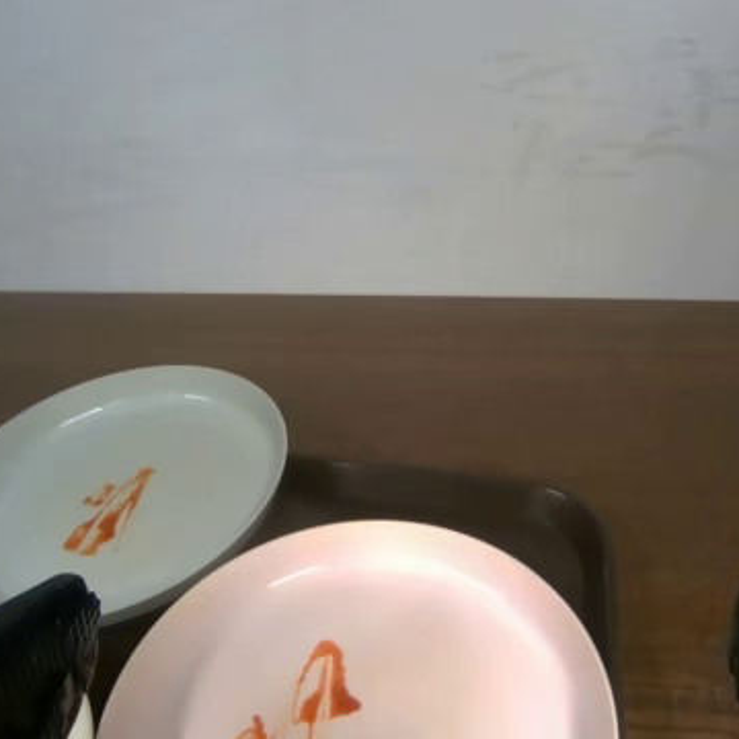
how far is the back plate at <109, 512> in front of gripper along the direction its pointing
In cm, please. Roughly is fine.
roughly 22 cm
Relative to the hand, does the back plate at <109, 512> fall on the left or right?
left
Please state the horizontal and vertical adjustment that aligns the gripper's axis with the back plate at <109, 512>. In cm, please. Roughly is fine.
left by 16 cm; down by 15 cm
